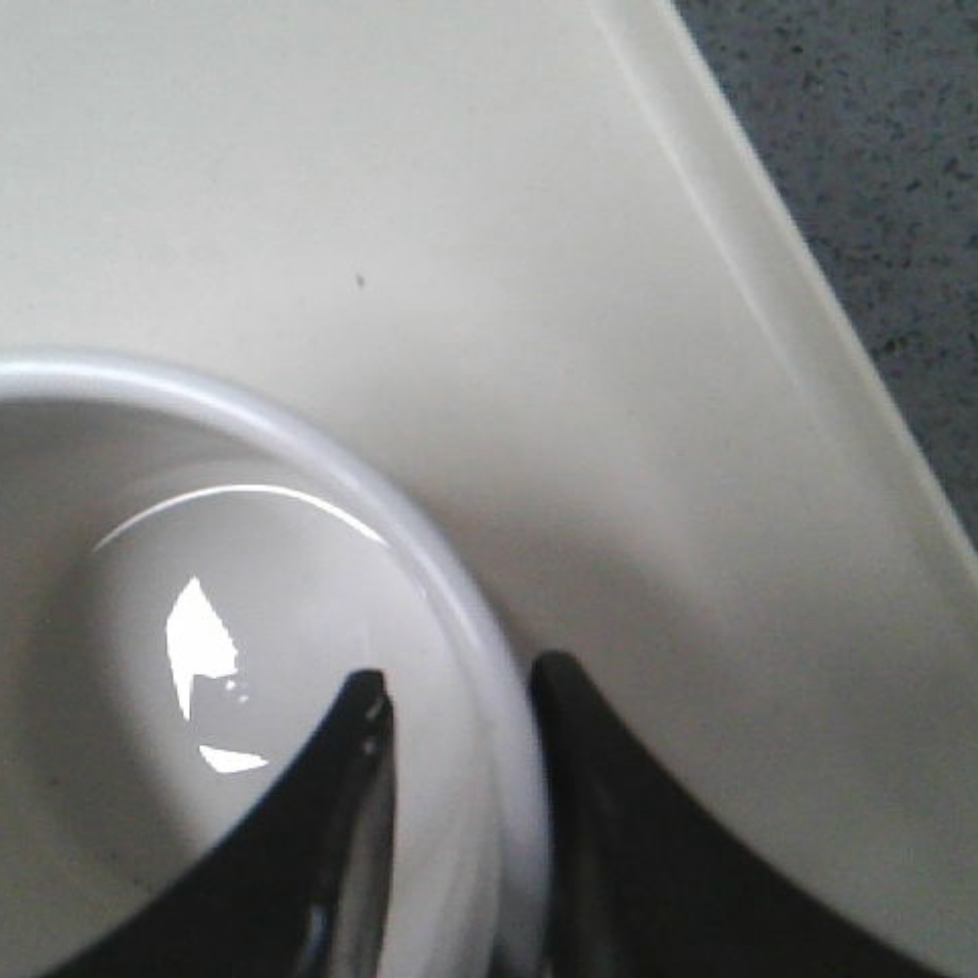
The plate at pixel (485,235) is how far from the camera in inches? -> 7.1 inches
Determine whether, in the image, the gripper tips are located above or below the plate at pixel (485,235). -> below
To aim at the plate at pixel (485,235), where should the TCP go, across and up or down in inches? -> right by 0.1 inches; up by 1.8 inches
